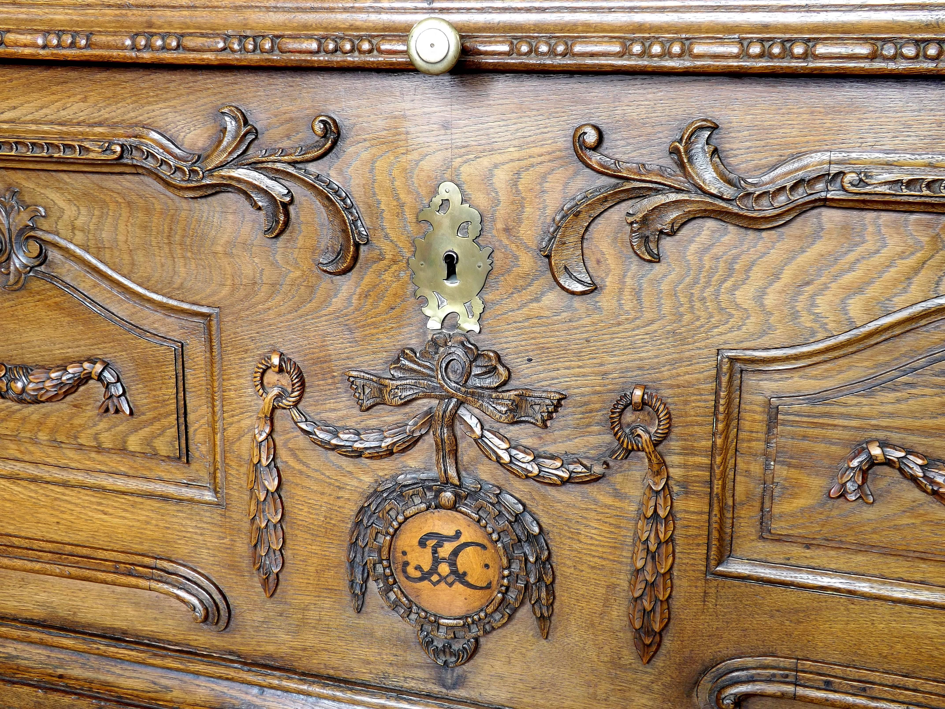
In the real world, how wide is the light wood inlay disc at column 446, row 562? about 7.5 cm
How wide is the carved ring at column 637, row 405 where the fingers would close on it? about 3.8 cm
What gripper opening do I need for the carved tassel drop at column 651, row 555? about 2.4 cm
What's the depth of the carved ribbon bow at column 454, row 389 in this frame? about 79.7 cm
